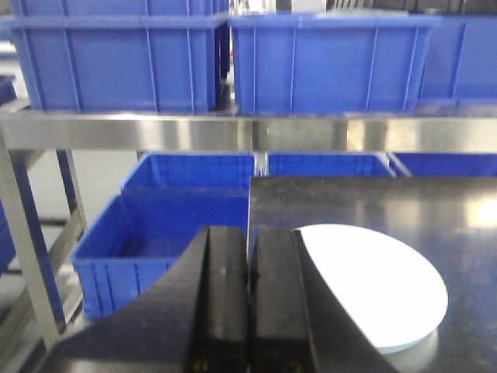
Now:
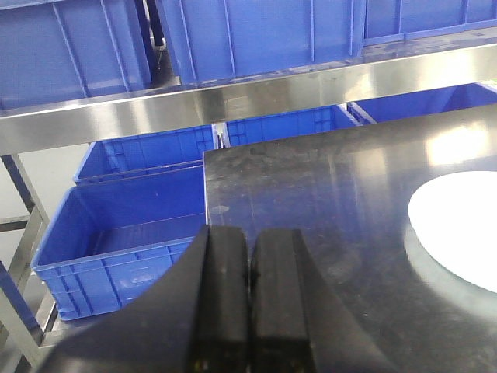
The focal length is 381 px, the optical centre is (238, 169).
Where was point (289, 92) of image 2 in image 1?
[340, 134]
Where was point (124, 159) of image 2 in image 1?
[167, 179]
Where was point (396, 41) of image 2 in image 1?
[449, 104]
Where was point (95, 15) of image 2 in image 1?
[178, 44]
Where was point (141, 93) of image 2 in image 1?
[204, 115]
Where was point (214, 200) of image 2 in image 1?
[257, 219]
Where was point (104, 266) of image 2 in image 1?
[135, 269]
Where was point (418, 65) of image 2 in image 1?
[469, 127]
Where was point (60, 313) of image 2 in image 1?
[84, 308]
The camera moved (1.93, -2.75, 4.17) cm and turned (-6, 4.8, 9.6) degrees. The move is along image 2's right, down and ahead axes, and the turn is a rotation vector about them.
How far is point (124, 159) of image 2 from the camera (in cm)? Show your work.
Same point in image 1: (167, 179)
Lens distortion: small
Without the rotation = (167, 179) rotated by (6, -4.8, -9.6) degrees = (133, 154)
Parallax in x = 133 − 124 = 9 px, too small to triangulate
Estimated depth ≈ 147.7 cm
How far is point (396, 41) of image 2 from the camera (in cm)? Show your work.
Same point in image 1: (449, 104)
Lens distortion: small
Without the rotation = (449, 104) rotated by (6, -4.8, -9.6) degrees = (398, 34)
Parallax in y = 34 − 41 = -7 px, too small to triangulate
Estimated depth ≈ 73.0 cm
